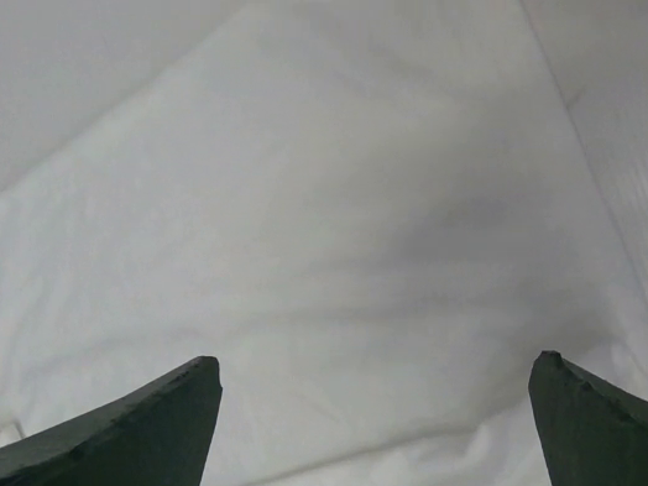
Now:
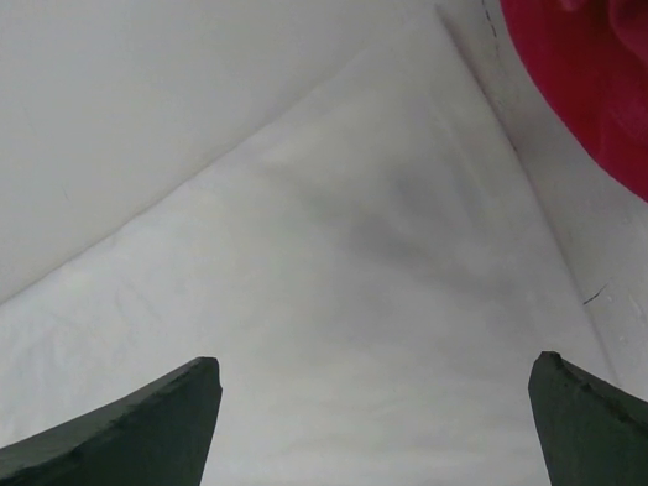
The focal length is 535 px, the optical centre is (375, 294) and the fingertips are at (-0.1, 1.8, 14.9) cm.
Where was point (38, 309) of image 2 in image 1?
[74, 168]
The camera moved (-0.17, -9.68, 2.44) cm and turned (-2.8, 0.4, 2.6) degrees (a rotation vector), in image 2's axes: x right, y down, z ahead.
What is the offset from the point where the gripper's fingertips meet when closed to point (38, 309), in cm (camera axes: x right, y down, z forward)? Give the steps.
Match in image 1: (74, 168)
Lens distortion: small
Corrected for the turn = (74, 168) rotated by (2.8, -0.4, -2.6) degrees = (59, 154)
Shift in y = 154 - 309 = -155 px
Pixels from centre = 154 - 294 = -140 px
Depth = (focal length × move down - pixels from centre × move ahead) / shift = (535 × (-9.68) - (-140) × 2.44) / (-155) = (-5178.8 - (-341.6)) / (-155) = -4837.2 / (-155) = 31.2 cm
Right of the camera = (x - centre x) × depth / focal length = (38 - 375) × 31.2 / 535 = -19.7 cm
Down from the camera = (y - centre y) × depth / focal length = (309 - 294) × 31.2 / 535 = 0.9 cm
Offset = (right, down, depth) - fingertips = (-19.7, 0.9, 31.2) - (-0.1, 1.8, 14.9) = (-19.6, -0.9, 16.3) cm
Between the fingers? no
